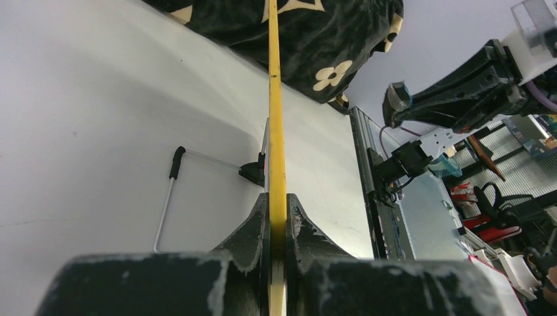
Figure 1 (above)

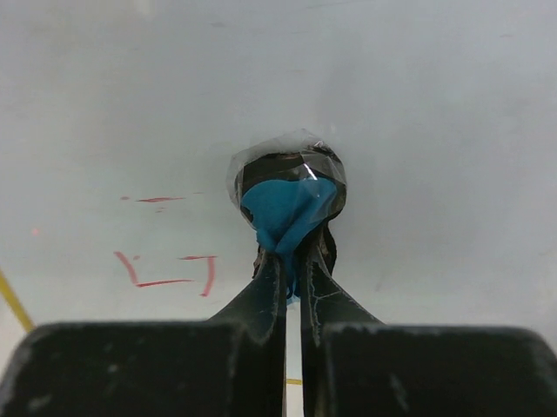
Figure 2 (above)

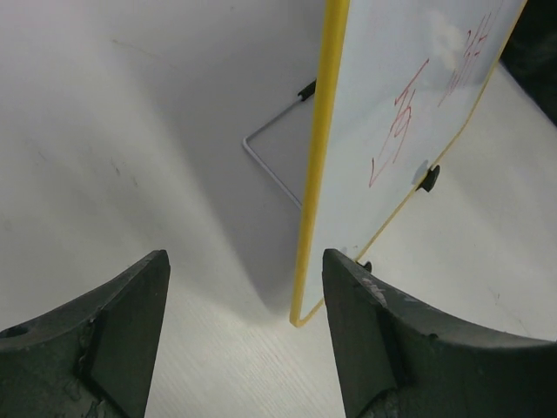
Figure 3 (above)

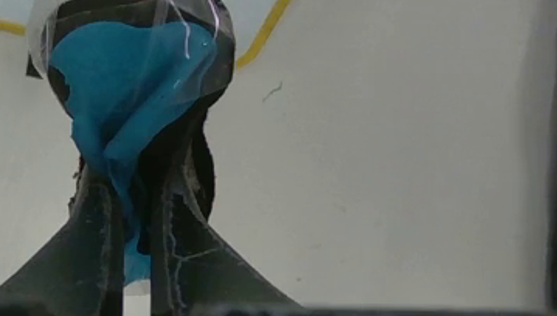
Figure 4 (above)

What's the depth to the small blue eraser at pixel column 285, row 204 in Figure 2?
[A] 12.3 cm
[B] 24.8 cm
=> [A]
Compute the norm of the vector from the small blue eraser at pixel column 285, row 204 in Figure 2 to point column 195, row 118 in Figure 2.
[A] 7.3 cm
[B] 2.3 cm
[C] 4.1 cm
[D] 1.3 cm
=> [C]
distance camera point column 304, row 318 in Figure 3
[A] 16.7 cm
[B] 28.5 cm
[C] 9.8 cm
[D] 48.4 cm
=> [B]
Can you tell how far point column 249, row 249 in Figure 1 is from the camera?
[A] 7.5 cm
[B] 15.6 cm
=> [A]
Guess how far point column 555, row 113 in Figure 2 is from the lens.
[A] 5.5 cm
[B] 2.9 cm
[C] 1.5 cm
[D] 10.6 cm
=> [D]
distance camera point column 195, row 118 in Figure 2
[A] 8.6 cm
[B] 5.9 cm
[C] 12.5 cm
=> [C]
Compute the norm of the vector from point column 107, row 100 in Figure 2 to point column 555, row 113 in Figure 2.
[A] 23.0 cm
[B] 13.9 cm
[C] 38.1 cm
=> [B]
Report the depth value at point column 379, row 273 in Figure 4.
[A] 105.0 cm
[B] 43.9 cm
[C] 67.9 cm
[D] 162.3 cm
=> [B]
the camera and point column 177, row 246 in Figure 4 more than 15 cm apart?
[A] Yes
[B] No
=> [B]
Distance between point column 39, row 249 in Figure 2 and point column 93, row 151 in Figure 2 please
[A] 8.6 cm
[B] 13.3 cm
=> [A]
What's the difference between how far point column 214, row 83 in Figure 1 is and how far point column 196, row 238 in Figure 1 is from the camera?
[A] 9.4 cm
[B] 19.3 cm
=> [B]
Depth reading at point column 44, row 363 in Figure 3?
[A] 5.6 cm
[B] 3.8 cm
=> [A]
